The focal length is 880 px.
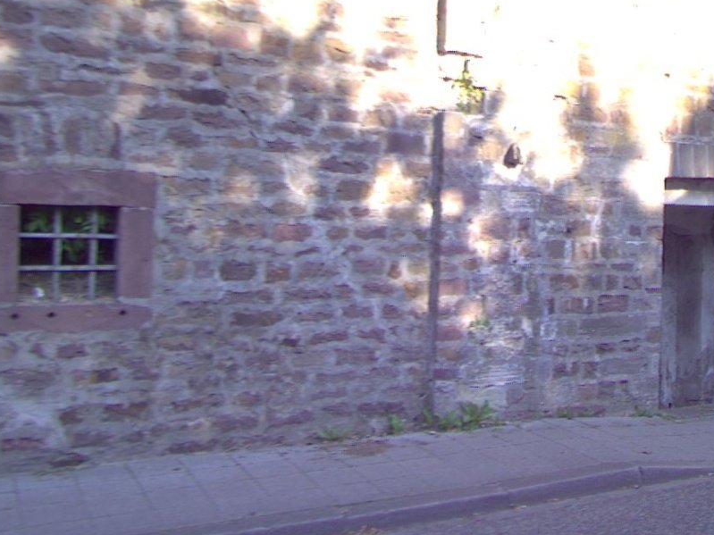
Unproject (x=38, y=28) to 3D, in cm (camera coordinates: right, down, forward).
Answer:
(-178, -132, 527)

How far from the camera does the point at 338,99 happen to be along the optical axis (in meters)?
6.05

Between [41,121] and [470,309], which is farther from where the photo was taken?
[470,309]

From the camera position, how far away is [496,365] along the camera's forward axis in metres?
6.66

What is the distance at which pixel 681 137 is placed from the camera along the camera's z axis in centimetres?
726

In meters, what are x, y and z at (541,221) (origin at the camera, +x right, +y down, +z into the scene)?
(1.44, -0.34, 6.73)

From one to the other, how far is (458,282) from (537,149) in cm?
117

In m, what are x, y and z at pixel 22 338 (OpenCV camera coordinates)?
(-1.89, 0.38, 5.44)

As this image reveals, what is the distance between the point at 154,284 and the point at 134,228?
36 cm

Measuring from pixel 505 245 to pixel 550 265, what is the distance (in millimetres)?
464

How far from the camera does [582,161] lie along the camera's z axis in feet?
22.4

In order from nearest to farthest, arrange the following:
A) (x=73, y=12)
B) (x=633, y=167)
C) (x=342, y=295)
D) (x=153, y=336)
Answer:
(x=73, y=12) → (x=153, y=336) → (x=342, y=295) → (x=633, y=167)

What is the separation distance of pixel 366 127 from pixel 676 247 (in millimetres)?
4466

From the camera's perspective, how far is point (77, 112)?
17.8ft

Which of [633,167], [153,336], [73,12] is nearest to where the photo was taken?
[73,12]

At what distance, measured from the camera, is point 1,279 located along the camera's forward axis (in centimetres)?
536

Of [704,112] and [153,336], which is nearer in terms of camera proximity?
[153,336]

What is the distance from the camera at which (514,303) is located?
21.8 feet

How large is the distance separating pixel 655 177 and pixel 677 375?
278 cm

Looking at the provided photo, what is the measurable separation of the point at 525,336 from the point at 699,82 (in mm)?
2742

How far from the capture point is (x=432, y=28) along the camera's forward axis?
6244 mm

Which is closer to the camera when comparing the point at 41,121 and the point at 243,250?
the point at 41,121

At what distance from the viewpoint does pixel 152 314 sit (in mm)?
5705
